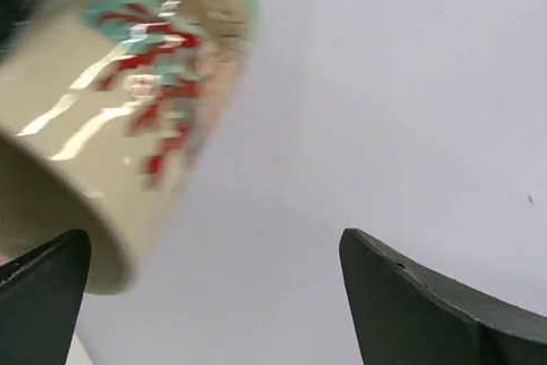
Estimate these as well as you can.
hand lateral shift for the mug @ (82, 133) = Left 33 mm.
